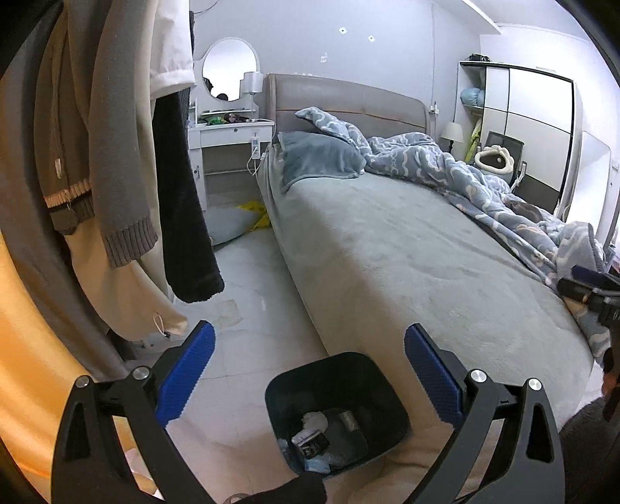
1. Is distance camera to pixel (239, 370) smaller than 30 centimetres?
No
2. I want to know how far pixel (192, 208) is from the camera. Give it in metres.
0.454 metres
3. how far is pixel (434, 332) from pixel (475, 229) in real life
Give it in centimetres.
53.5 centimetres
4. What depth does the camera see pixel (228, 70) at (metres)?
1.305 metres
